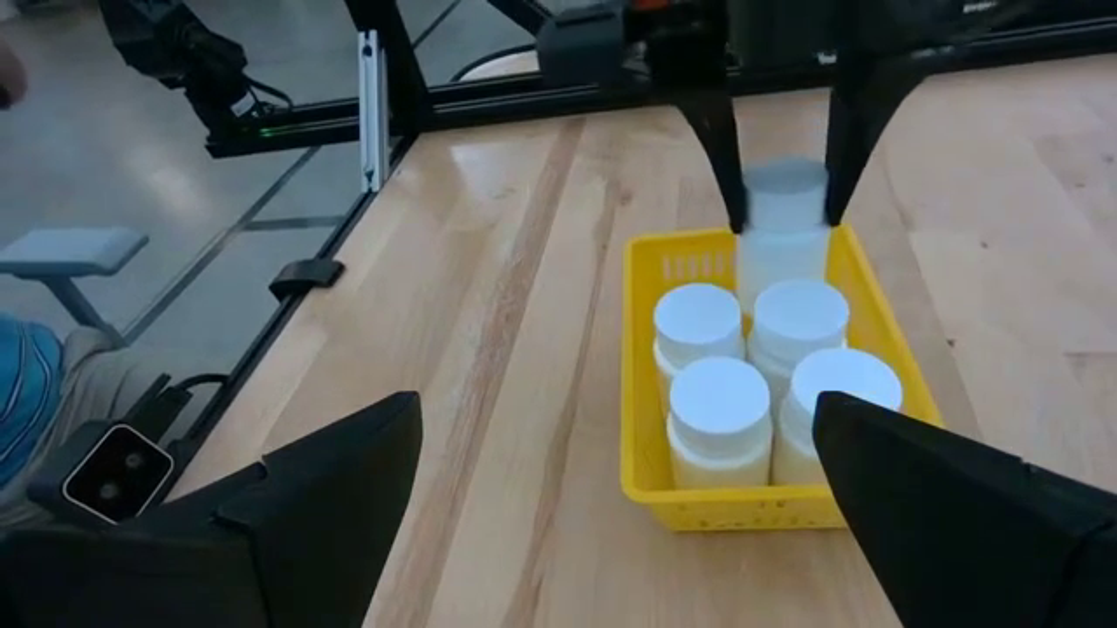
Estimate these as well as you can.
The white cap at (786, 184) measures 30 millimetres across.
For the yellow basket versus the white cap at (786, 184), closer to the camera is the white cap.
